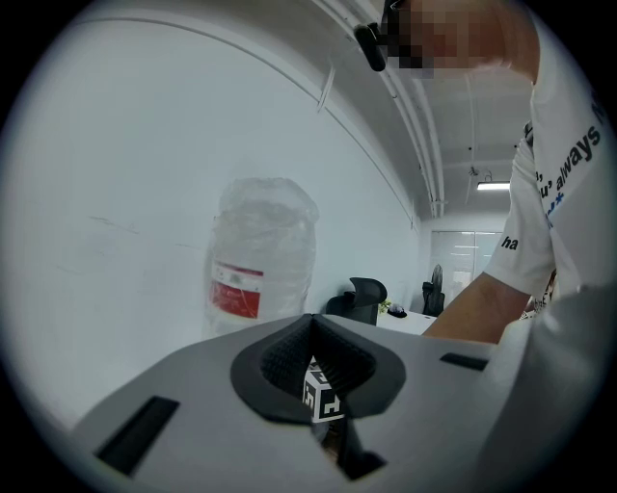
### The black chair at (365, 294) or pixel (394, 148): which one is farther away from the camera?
Pixel (394, 148).

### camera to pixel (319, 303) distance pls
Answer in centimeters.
~73 centimeters.

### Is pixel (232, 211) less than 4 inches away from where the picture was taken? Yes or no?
No.

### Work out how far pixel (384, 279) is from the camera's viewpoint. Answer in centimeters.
~136 centimeters.

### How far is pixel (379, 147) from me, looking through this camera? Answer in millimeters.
~1273 millimeters.

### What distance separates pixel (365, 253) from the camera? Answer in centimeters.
~105 centimeters.

